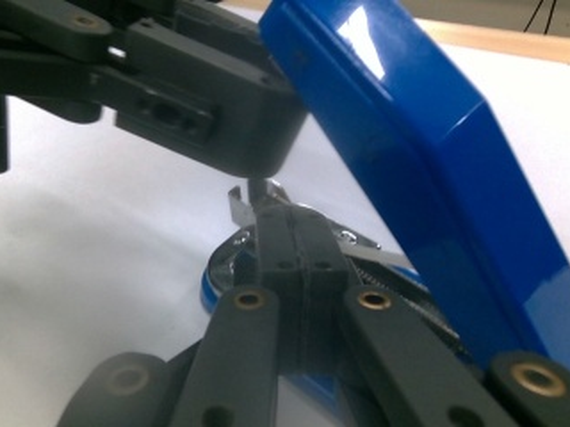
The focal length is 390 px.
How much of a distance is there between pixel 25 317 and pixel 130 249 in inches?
1.93

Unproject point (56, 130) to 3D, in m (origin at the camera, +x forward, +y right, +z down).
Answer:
(0.252, -0.157, -0.057)

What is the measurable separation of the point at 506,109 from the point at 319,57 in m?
0.206

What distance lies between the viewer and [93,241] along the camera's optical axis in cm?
17.6

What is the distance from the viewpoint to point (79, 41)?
0.065m

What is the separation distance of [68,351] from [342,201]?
131mm

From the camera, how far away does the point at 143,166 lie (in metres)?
0.216

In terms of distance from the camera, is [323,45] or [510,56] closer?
[323,45]

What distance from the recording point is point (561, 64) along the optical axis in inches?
10.25

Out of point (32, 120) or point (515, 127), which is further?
point (32, 120)

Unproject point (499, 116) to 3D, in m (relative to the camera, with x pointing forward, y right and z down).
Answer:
(0.225, 0.119, -0.054)

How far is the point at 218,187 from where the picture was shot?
19.8 cm

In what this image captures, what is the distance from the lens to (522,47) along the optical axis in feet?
1.082

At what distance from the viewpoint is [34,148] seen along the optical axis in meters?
0.238

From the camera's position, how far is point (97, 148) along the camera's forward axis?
0.233 metres

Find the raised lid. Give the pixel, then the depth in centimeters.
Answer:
(410,152), 6.8 centimeters

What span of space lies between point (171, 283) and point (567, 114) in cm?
22.5

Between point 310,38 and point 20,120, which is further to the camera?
point 20,120
